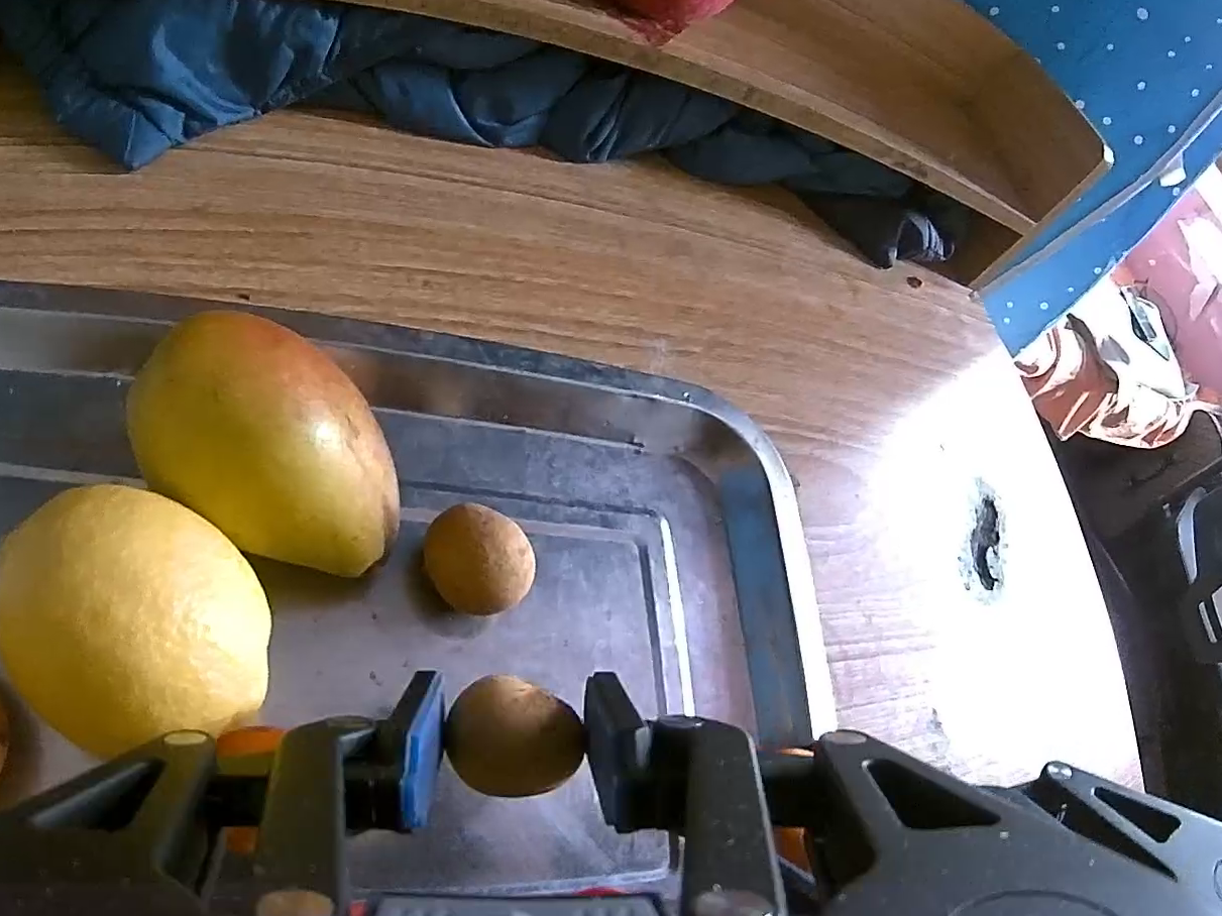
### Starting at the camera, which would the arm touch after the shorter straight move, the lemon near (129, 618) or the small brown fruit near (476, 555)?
the lemon

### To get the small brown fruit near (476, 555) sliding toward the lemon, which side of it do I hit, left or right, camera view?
right

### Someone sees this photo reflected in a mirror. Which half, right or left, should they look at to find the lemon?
right

